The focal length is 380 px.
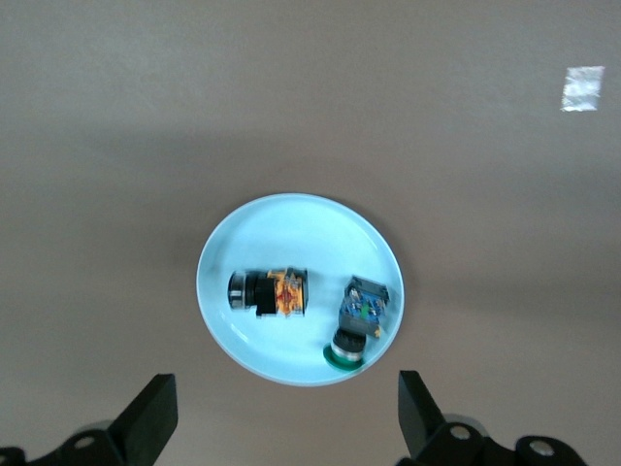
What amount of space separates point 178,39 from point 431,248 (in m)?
0.27

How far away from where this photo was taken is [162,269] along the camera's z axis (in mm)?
361

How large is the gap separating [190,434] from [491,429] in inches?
12.61

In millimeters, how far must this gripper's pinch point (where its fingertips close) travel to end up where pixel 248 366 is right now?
211

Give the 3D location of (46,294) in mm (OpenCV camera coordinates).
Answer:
(-279, 60, 388)

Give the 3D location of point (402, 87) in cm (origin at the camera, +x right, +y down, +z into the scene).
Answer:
(6.8, -11.4, 28.6)

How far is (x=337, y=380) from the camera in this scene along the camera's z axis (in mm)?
347

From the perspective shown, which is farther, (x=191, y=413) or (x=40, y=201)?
(x=191, y=413)

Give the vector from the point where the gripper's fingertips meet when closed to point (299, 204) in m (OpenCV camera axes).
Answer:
(-0.002, -0.090, 0.154)

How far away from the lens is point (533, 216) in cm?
30.2

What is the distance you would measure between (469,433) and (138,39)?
13.52 inches

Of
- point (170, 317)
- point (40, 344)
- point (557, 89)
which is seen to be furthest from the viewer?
point (40, 344)

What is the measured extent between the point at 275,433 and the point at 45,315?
276 millimetres

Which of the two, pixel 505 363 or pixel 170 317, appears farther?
pixel 170 317

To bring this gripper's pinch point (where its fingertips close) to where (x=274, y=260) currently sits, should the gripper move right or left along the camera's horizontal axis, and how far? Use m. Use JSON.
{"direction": "left", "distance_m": 0.025}

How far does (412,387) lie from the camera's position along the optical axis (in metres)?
0.13

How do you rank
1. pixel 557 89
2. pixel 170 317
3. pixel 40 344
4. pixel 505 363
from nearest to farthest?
pixel 557 89 → pixel 505 363 → pixel 170 317 → pixel 40 344

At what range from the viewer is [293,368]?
0.36 meters

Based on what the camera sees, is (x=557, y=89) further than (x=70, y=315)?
No

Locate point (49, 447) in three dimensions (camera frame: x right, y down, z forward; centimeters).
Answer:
(-32.2, 25.5, 45.5)

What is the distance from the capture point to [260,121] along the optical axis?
1.007ft

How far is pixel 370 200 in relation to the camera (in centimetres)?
31.5

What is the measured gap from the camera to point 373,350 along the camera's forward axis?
33.9 centimetres

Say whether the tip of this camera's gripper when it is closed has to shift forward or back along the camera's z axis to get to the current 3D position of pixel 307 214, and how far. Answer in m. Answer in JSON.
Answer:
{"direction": "forward", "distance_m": 0.157}

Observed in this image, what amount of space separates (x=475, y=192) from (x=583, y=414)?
0.24m

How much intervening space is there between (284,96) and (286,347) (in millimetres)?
228

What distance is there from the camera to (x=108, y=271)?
0.37 m
